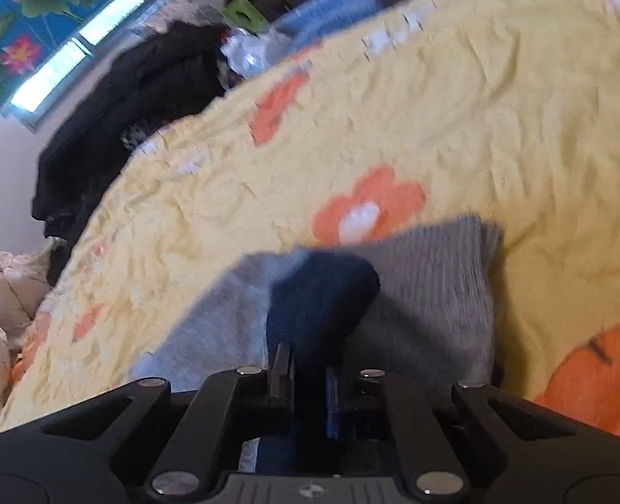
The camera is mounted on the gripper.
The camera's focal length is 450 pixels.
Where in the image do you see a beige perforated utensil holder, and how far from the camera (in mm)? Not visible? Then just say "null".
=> null
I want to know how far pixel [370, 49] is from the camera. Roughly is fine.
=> 486 millimetres
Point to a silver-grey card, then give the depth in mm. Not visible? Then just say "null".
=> null
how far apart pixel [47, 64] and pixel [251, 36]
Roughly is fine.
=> 1792 millimetres
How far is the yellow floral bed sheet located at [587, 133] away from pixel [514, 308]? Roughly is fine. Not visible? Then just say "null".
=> 110 millimetres
